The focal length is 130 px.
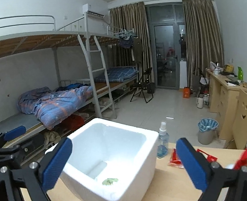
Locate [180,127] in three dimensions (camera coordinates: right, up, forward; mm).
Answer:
(865, -409, 1721)

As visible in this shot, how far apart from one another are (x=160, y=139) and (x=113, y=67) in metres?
3.464

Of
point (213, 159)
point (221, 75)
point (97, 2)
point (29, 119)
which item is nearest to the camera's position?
point (213, 159)

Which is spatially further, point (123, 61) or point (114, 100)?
point (123, 61)

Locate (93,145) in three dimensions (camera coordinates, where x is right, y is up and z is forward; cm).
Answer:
(-7.8, -11.6, 30.4)

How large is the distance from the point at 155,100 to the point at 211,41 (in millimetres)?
2195

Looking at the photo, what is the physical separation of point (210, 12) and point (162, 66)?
2236mm

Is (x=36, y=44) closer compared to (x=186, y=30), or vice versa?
(x=36, y=44)

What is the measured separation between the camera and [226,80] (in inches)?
54.13

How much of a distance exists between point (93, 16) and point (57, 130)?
311.6 cm

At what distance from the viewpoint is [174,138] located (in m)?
1.526

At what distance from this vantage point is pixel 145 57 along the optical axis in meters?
3.398

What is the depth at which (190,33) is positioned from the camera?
2.589 meters

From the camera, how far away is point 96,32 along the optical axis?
309.7 cm

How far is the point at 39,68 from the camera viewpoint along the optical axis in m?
1.900

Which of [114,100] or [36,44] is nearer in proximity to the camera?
[36,44]

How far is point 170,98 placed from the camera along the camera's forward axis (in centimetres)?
283.8

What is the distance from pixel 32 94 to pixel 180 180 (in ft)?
7.006

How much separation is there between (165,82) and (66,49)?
2802 millimetres

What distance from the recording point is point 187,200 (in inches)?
7.93

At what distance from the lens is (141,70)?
11.731 feet

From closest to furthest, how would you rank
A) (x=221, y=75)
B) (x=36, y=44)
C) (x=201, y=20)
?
(x=36, y=44) < (x=221, y=75) < (x=201, y=20)

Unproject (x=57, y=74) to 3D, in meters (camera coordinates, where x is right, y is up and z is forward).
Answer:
(-1.346, 0.538, 2.263)
